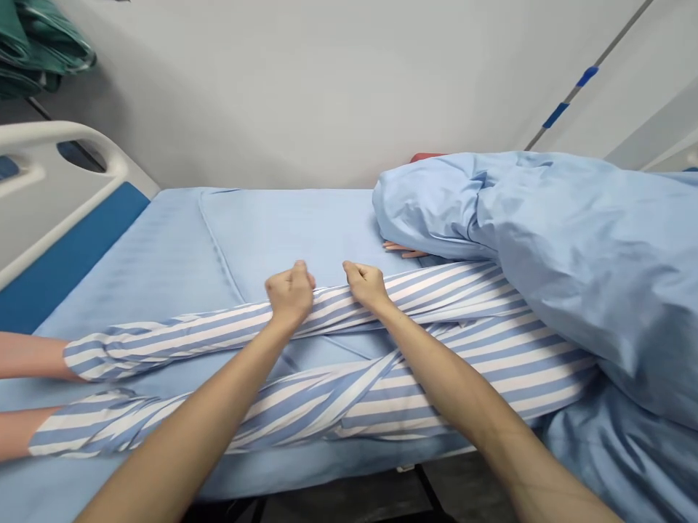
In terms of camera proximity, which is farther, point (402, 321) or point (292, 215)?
point (292, 215)

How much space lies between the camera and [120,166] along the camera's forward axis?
64.3 cm

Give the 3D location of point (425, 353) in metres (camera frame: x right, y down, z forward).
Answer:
(0.098, 0.155, 0.282)

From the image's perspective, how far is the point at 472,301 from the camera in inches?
15.77

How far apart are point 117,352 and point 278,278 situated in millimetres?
294

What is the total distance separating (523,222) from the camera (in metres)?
0.297

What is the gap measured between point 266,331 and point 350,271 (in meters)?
0.157

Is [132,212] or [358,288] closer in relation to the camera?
[358,288]

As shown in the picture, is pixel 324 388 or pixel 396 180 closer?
pixel 324 388

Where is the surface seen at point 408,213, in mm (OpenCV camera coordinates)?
(130, -136, 484)

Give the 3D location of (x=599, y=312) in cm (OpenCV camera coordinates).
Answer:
(28.7, 7.7, 23.8)

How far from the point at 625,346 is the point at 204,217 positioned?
88.4 centimetres

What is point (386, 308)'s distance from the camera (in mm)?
334

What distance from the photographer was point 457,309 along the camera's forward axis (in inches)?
15.40

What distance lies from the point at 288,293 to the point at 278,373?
22.7 centimetres

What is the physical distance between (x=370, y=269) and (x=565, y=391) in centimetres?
36.0

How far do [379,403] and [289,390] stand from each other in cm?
12.2

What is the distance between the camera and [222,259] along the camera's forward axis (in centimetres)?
56.8

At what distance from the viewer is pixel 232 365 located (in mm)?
244

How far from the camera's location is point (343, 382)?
0.317 metres

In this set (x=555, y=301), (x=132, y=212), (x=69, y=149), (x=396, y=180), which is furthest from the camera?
(x=69, y=149)

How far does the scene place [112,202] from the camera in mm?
606

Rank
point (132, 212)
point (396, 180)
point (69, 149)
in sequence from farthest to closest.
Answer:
point (69, 149), point (132, 212), point (396, 180)
